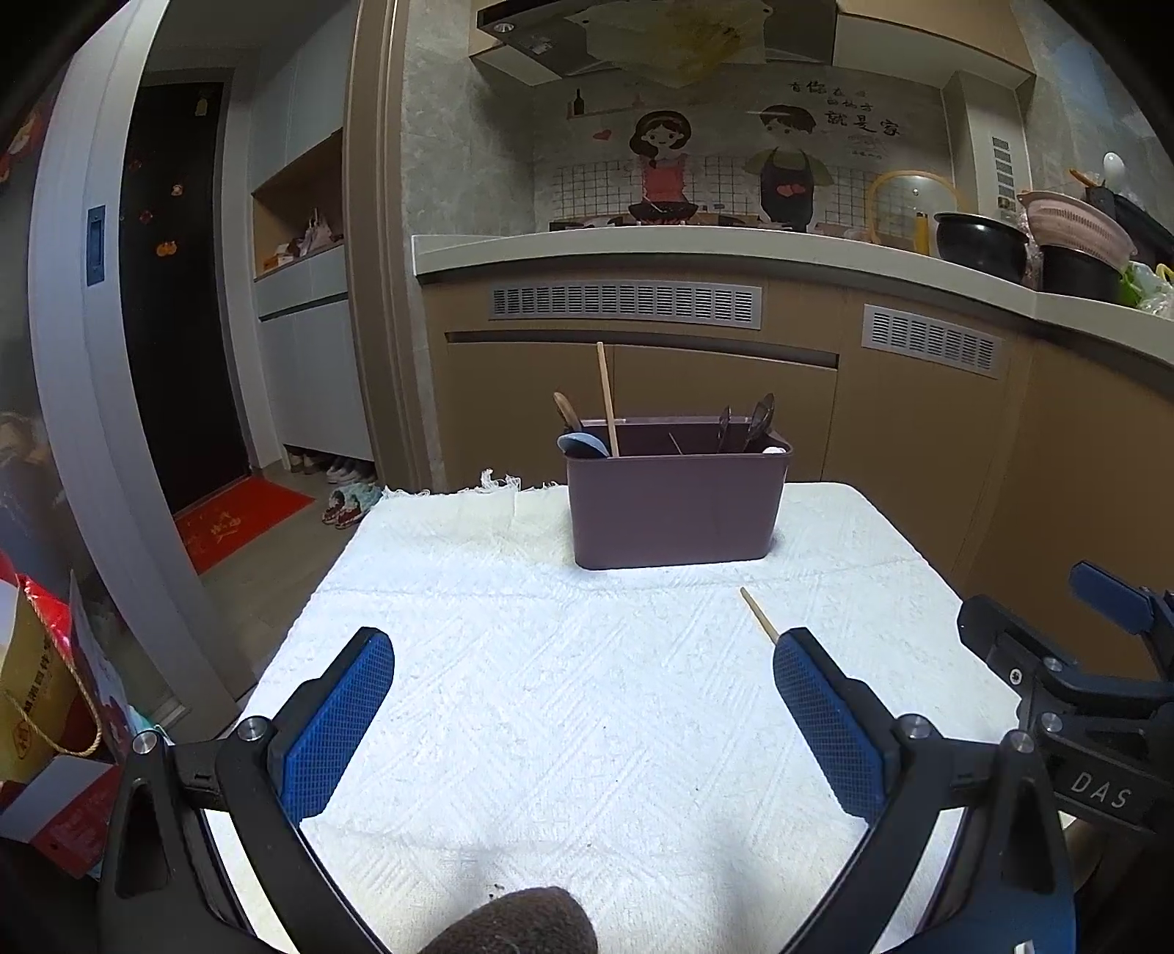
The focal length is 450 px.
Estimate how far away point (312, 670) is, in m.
0.28
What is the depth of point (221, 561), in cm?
125.3
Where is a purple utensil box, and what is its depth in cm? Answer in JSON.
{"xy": [658, 505], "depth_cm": 36.0}
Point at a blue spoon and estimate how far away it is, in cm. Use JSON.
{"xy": [585, 445], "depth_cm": 32.4}
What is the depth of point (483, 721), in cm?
25.1
